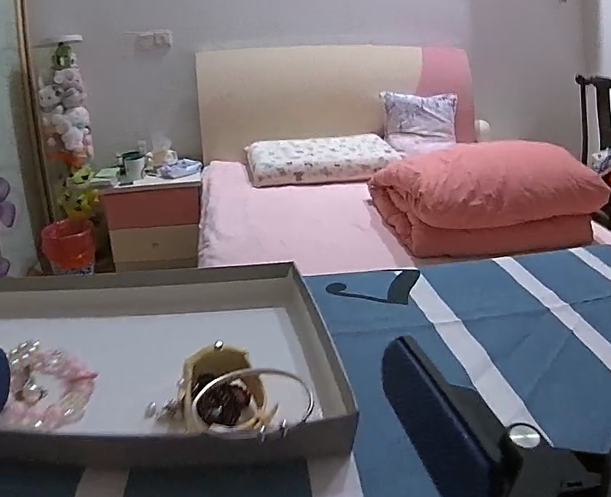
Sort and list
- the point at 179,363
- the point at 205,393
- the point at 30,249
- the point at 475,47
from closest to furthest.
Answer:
the point at 205,393 → the point at 179,363 → the point at 30,249 → the point at 475,47

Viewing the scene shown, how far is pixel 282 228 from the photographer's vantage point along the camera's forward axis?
141.7 cm

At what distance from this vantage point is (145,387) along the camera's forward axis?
295 mm

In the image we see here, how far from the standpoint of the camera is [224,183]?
185.8 centimetres

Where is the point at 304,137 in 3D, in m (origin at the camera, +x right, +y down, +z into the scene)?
(0.006, -0.544, 2.187)

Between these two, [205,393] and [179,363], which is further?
[179,363]

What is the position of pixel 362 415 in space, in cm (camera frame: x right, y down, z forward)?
(4.1, 10.9, 28.2)

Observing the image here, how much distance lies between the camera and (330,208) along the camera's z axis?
5.174 feet

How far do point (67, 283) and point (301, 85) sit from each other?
1923mm

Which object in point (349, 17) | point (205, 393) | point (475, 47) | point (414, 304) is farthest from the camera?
point (475, 47)

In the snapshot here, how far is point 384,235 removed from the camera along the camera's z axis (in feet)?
4.51

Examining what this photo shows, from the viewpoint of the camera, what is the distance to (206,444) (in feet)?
0.72

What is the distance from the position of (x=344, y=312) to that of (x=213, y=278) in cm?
12.4

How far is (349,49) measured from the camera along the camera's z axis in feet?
6.85

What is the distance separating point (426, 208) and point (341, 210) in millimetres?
451

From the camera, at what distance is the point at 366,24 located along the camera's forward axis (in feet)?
6.92

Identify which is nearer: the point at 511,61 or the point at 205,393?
the point at 205,393

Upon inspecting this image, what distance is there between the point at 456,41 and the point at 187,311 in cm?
238.9

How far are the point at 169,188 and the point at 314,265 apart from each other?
0.97m

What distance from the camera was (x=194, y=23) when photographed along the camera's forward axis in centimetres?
195.5

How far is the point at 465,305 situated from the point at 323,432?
22.7 centimetres

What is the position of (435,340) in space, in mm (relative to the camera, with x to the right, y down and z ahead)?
(110, 76, 358)
